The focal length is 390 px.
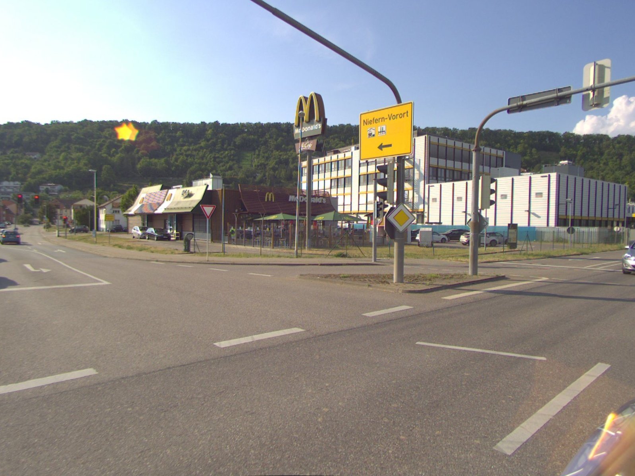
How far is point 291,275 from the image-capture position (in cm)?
1436

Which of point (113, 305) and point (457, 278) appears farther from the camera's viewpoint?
point (457, 278)

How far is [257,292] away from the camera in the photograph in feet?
32.9

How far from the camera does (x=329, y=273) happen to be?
1530 cm

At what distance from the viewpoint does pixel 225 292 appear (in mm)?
9860

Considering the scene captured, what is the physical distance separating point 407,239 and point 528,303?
119 feet

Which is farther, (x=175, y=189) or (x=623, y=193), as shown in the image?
(x=623, y=193)

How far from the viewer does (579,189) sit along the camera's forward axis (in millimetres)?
59497

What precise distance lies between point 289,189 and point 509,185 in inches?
1419

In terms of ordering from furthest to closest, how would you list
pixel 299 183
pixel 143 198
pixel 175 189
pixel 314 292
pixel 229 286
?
pixel 143 198 → pixel 175 189 → pixel 299 183 → pixel 229 286 → pixel 314 292

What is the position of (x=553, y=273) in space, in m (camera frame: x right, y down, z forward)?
(8.86, 1.28, 15.46)

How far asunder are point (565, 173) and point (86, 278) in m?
61.4

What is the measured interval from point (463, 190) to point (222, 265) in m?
56.3

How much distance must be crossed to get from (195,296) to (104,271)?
8583mm

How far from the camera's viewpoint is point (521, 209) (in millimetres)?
59610

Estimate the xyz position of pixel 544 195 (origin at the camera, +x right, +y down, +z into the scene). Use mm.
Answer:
(31593, -5727, 56993)

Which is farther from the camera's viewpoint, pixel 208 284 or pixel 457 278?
pixel 457 278

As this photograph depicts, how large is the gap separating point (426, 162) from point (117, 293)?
69371mm

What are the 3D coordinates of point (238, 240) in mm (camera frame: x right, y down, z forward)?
(-8204, 289, 40450)

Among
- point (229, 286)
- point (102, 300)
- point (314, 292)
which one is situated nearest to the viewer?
point (102, 300)

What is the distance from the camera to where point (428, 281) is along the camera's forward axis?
11507mm

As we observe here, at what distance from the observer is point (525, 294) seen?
9971 mm

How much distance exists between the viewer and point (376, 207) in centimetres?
2035
